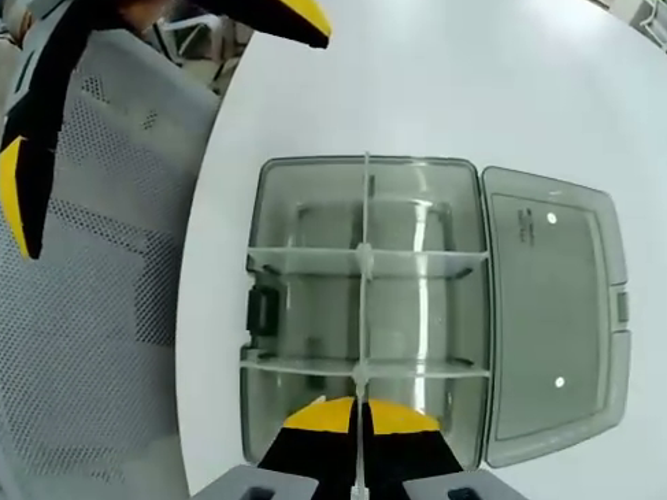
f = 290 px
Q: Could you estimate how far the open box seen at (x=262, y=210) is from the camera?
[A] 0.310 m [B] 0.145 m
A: B
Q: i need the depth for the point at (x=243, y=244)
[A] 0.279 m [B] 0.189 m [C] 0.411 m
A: B
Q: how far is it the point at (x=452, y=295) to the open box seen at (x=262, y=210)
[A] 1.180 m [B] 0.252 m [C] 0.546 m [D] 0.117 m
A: D
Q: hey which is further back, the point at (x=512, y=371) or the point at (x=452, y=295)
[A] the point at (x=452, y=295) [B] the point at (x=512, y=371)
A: A
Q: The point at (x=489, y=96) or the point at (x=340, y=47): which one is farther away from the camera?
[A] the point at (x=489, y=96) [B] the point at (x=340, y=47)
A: B
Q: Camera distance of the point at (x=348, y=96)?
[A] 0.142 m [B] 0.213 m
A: B
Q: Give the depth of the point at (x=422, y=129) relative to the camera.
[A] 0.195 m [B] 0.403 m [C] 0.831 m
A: A
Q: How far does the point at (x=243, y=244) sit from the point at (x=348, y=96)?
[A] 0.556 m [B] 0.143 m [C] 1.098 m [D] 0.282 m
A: B
